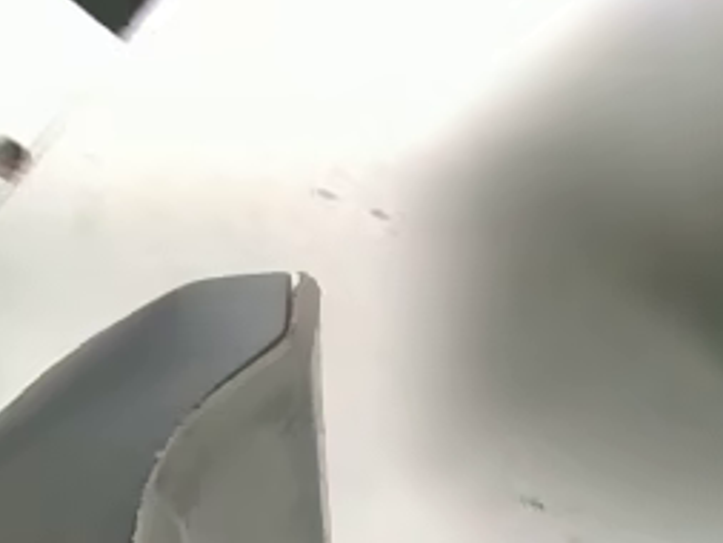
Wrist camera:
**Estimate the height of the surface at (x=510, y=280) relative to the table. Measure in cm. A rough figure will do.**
Roughly 0 centimeters.

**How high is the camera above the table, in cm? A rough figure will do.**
Roughly 20 centimeters.

